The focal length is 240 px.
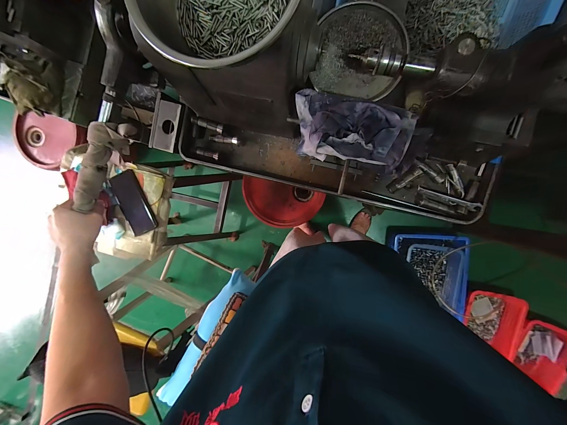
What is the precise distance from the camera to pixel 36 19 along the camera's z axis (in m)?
0.507

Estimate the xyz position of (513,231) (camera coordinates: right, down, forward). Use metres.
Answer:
(1.073, 0.090, 1.133)

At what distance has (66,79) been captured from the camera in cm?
59.3

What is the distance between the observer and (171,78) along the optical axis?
1.277ft

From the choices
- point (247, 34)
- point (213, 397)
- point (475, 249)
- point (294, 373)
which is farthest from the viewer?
point (475, 249)

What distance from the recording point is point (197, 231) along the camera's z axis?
1329 millimetres

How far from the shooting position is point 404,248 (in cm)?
116.6

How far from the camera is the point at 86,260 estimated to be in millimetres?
380

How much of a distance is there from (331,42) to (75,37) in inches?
24.68

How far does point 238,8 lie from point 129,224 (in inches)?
22.30

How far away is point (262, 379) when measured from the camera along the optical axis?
0.685 feet

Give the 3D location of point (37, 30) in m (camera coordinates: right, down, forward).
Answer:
(-0.522, -0.386, 0.514)

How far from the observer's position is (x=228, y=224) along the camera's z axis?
1296mm

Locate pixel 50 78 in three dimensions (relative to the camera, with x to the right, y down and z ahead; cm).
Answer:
(-55.0, -31.6, 57.3)

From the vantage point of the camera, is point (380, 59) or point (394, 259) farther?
point (394, 259)

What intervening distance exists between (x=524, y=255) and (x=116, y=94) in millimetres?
1538

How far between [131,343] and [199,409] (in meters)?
0.515

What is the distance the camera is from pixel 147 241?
0.636 meters

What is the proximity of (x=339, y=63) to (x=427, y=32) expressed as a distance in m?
0.244

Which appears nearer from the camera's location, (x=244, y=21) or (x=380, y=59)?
(x=244, y=21)

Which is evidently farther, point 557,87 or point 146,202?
point 146,202

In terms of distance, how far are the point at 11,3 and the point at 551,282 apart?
1786 mm

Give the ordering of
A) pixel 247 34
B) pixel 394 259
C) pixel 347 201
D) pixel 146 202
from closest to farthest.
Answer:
1. pixel 247 34
2. pixel 394 259
3. pixel 146 202
4. pixel 347 201
